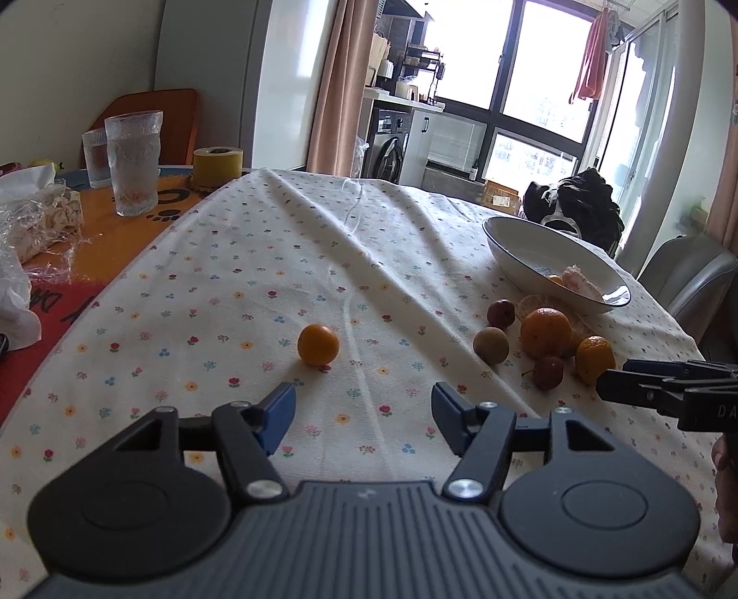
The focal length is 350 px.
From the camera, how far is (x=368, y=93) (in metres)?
1.443

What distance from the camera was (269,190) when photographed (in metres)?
0.453

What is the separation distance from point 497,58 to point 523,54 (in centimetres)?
23.5

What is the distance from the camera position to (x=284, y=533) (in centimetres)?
4.7

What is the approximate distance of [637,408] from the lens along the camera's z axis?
221 millimetres

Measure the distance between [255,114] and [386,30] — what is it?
2.340m

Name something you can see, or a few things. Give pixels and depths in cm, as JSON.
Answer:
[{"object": "small lone orange fruit", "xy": [318, 344], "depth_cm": 20.3}, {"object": "white bowl", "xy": [549, 258], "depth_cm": 42.5}]

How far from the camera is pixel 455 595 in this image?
34 millimetres

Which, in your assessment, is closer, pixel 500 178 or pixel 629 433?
pixel 629 433

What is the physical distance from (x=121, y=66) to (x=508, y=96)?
270.8 centimetres

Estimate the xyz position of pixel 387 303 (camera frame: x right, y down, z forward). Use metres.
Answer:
(0.017, -0.003, 0.275)

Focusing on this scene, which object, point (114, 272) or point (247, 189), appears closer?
point (114, 272)

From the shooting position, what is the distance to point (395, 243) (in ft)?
1.259

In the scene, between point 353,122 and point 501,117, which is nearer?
point 353,122

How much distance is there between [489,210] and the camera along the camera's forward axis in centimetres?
59.5

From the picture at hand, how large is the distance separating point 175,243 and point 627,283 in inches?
25.90

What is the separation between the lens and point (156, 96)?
838 millimetres

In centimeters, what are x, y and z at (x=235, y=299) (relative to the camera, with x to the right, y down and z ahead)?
(-9.7, -0.6, 24.4)
